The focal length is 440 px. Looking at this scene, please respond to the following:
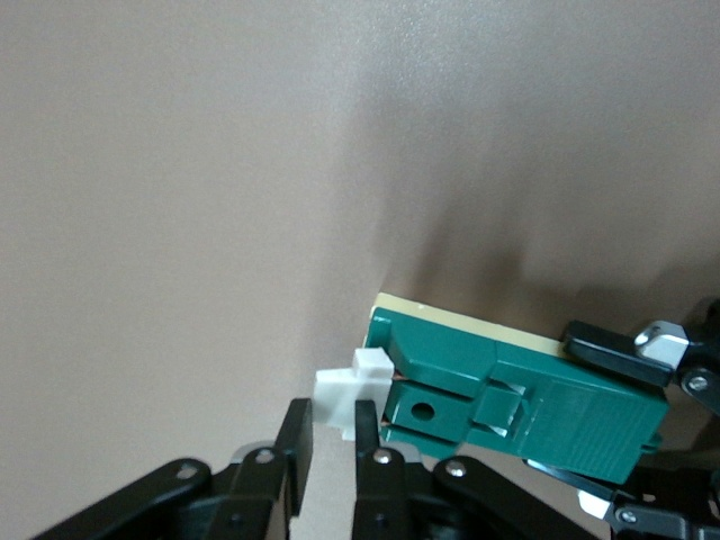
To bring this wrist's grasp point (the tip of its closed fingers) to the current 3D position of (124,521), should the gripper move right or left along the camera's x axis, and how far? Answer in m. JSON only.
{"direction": "left", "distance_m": 0.040}

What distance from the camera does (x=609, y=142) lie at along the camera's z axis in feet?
0.531

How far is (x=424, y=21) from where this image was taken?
0.529 feet

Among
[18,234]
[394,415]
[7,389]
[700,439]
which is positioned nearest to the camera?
[394,415]

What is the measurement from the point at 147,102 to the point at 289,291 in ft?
0.346

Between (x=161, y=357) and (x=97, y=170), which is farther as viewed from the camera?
(x=161, y=357)

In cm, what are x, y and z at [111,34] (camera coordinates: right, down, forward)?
(-10.9, -10.3, 18.7)

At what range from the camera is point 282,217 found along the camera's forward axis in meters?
0.196

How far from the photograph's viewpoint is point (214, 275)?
0.212 meters

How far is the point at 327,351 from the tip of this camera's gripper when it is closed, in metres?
0.054

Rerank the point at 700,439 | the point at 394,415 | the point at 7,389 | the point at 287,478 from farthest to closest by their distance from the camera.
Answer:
the point at 7,389 > the point at 700,439 > the point at 394,415 > the point at 287,478

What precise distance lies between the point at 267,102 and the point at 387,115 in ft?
0.168

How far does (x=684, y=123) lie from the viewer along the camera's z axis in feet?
0.509

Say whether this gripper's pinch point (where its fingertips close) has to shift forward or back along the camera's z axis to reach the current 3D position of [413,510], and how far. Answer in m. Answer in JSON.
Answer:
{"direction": "back", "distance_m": 0.065}

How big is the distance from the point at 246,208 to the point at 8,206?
13.6 cm

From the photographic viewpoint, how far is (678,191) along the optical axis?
0.163 m

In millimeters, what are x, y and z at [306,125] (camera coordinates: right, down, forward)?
(-23, -61, 181)

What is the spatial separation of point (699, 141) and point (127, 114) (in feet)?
0.766

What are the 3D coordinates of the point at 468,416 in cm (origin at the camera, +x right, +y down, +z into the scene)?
(3.9, 5.3, 16.0)

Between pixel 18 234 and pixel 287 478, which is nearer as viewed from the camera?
pixel 287 478

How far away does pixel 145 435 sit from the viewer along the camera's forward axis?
25.5 centimetres

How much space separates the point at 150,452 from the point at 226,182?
0.573 feet

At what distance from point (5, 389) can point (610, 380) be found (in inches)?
13.14

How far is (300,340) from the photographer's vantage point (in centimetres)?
21.4

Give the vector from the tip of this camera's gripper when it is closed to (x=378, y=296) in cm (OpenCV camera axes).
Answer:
(1.8, -4.9, 3.1)

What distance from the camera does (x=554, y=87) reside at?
0.523 feet

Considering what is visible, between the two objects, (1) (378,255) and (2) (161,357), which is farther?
(2) (161,357)
